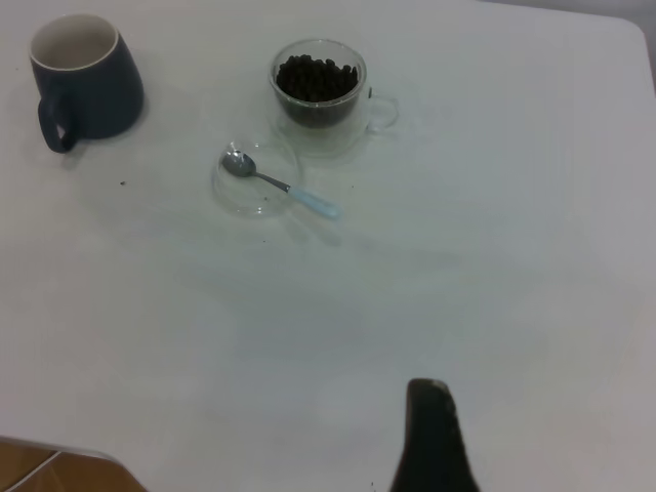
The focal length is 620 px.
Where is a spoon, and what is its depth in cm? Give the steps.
Location: (236, 161)
Opposite edges: (222, 155), (334, 219)
Span in pixels = √((334 − 222)² + (219 − 155)²) = 129 px
True span ≈ 12.5 cm
Distance from the camera = focal length × true span / span in pixels = 620 × 12.5 / 129 = 60.1 cm
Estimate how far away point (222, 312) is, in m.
0.51
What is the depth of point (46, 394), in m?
0.47
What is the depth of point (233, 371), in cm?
48.5
